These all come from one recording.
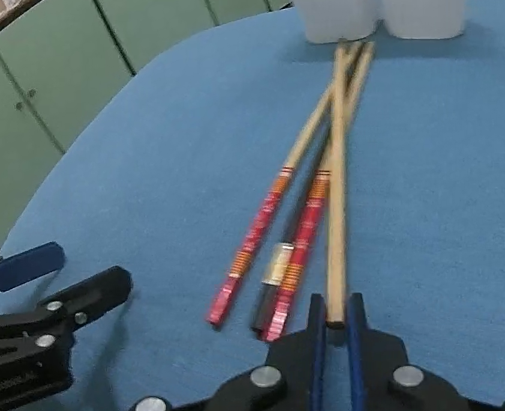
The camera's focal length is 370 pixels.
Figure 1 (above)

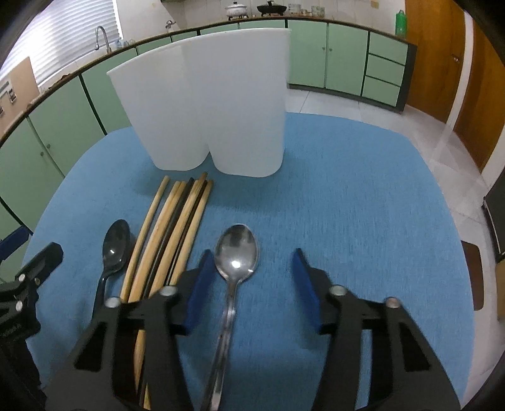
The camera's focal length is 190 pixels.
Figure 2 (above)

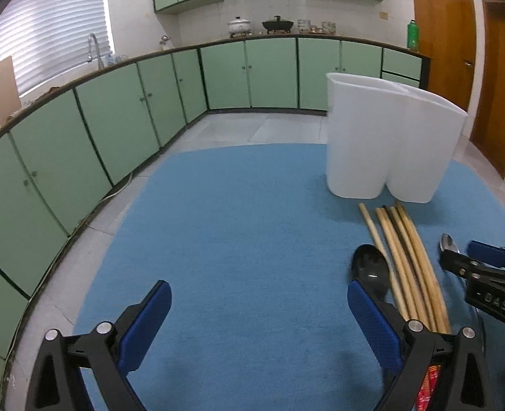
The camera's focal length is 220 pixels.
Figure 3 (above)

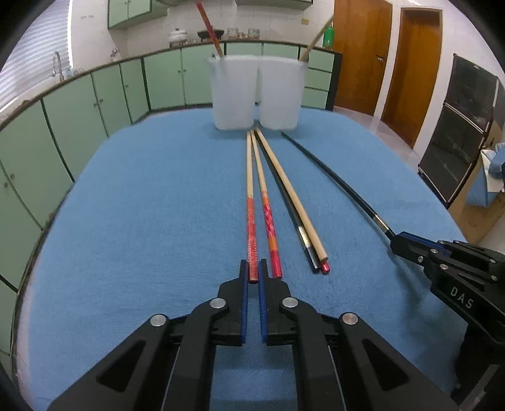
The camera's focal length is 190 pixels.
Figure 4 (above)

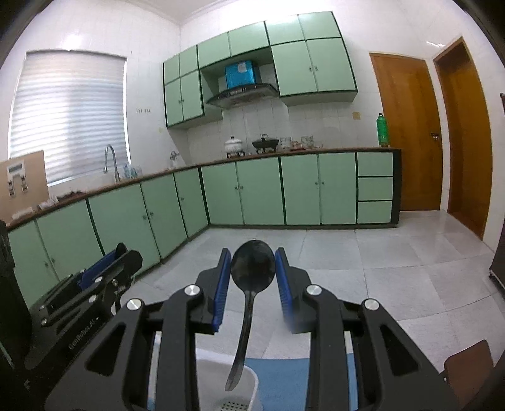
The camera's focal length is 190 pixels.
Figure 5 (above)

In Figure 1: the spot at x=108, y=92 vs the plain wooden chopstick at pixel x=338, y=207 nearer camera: The plain wooden chopstick at pixel x=338, y=207
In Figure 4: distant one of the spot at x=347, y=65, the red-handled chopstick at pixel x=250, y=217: The spot at x=347, y=65
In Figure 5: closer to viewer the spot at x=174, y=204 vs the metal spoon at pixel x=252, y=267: The metal spoon at pixel x=252, y=267
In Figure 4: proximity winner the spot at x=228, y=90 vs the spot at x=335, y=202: The spot at x=335, y=202
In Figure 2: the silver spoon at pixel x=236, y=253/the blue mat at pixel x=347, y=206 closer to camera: The silver spoon
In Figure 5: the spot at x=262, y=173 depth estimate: 190cm
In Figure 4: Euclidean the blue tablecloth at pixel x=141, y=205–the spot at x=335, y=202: 20cm
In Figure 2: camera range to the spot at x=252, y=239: 14cm
